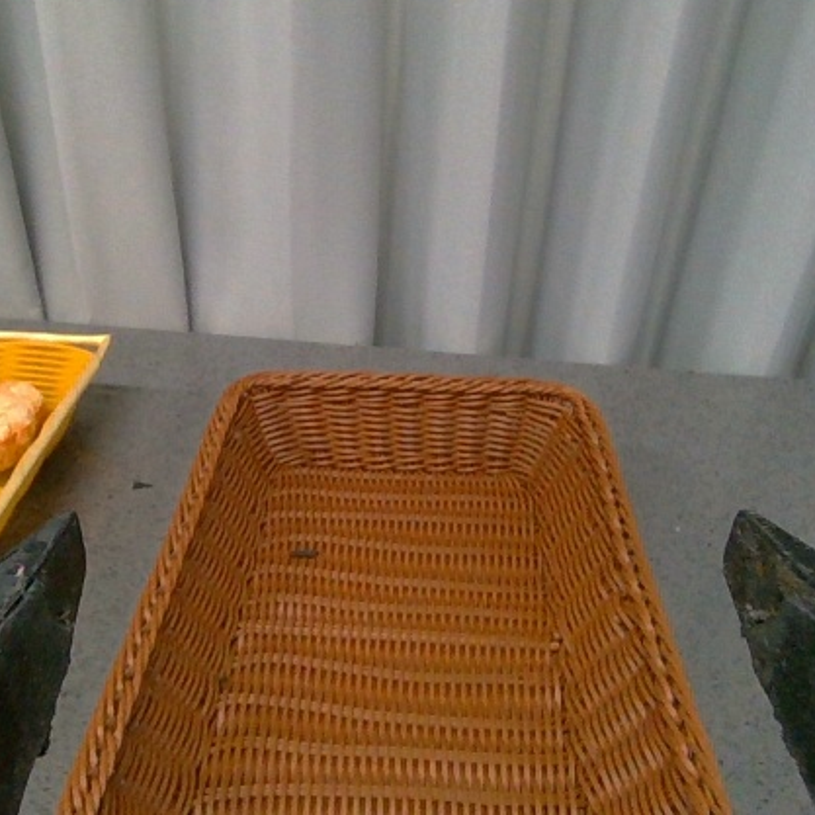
Compute the lateral displacement of the basket at (399, 614) from the center of the fingertips.
Answer:
3 cm right
Suppose you drive the end effector forward by 10 cm. Would you still come up short of the basket at (399, 614)? True or false?
Answer:
true
As viewed from the wrist camera, by how much is the basket at (399, 614) above or below the gripper's line?
Answer:
26 cm down
